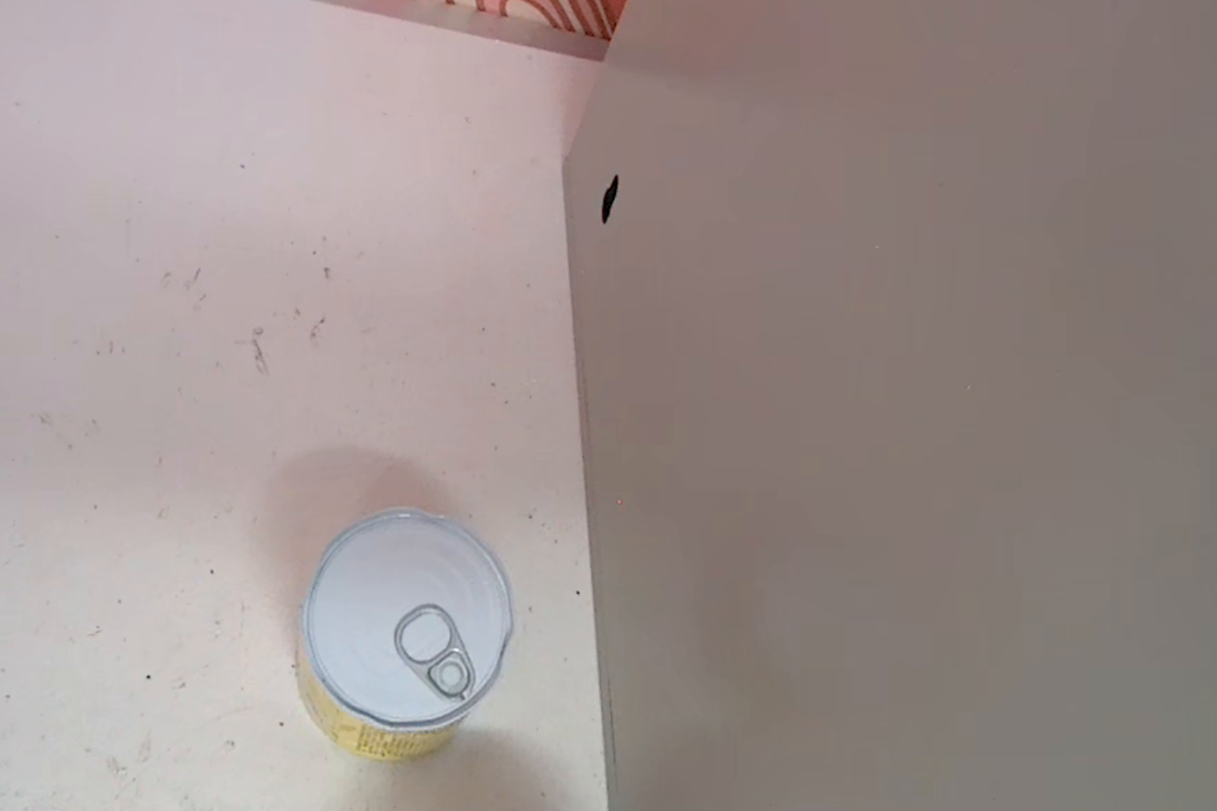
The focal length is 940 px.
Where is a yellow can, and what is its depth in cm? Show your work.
Position in the image: (405, 614)
Edge pixels: (304, 606), (500, 667)
Apparent span = √((500 - 304)² + (667 - 606)²) = 205 px
Real span ≈ 7.0 cm
Depth = focal length × real span / apparent span = 940 × 7.0 / 205 = 32.1 cm
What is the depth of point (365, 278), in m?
0.447
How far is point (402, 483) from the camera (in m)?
0.411
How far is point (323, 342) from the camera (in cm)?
42.7
